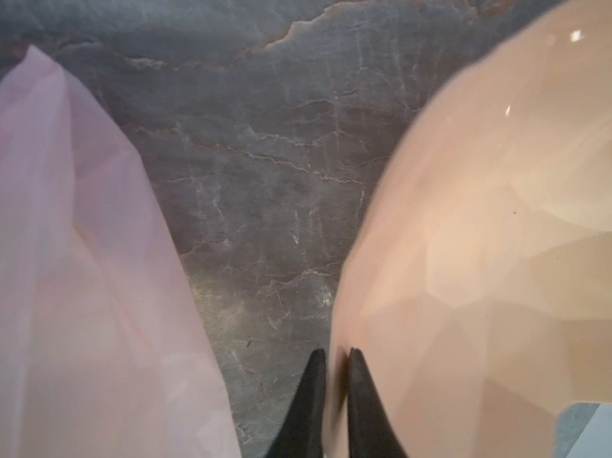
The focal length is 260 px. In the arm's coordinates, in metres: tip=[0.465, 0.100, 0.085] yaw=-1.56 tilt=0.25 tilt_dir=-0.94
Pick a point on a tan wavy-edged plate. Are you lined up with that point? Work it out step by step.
Tan wavy-edged plate: pixel (523, 233)
Where the gripper would land: (333, 367)
Error right in the picture ≈ 0.126 m
Error up in the picture ≈ 0.022 m
Picture right, in the arm's axes = (cos(yaw), sin(yaw)) = (cos(-1.56), sin(-1.56)) = (0.011, -1.000)
Picture up, in the arm's axes = (-sin(yaw), cos(yaw)) = (1.000, 0.011)
Move = error right × picture right + error up × picture up = 0.126 × (0.011, -1.000) + 0.022 × (1.000, 0.011) = (0.023, -0.126) m
Goal = tip + move = (0.465, 0.100) + (0.023, -0.126) = (0.488, -0.026) m
Length of the move = √(0.023² + (-0.126)²) = 0.128 m
Lined up (within 0.02 m)? 0.128 ≥ 0.02, so no
